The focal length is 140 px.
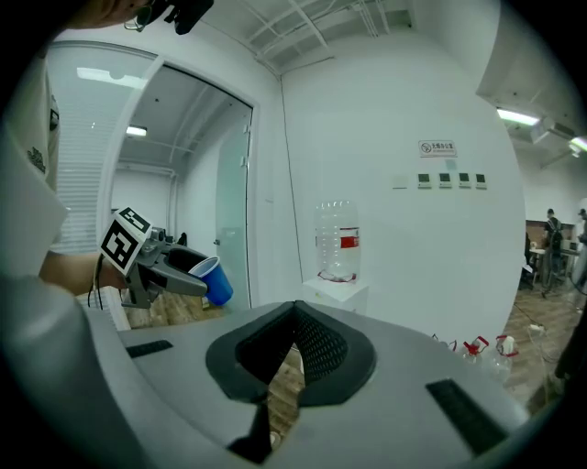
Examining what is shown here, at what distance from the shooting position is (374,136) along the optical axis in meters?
0.736

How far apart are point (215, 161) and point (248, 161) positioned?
1405 mm

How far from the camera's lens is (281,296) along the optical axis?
49.04 inches

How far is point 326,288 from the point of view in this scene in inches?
27.57

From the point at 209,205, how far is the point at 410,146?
2.504 metres

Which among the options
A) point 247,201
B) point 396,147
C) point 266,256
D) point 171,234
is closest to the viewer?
point 396,147

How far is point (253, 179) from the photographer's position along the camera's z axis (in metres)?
1.050

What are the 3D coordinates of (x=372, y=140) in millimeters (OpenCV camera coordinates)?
(525, -620, 749)

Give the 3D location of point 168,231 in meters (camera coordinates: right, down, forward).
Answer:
(-3.389, -0.056, 2.978)

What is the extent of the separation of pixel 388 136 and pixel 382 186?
355mm

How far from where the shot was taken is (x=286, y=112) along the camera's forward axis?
1.120 m

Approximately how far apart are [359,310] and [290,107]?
5.853 ft

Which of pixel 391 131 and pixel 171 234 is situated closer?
pixel 391 131

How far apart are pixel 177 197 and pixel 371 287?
4.601m

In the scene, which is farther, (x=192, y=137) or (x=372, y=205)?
(x=192, y=137)

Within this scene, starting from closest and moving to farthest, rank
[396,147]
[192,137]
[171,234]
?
1. [396,147]
2. [192,137]
3. [171,234]

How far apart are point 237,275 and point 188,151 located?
139.01 inches

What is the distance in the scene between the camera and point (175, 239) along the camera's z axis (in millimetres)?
3092

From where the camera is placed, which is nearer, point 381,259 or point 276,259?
point 381,259

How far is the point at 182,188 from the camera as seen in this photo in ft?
10.197

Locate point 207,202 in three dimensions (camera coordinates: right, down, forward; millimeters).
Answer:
(-1429, -506, 2052)

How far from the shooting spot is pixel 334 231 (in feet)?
2.192

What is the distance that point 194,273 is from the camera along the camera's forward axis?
0.724ft
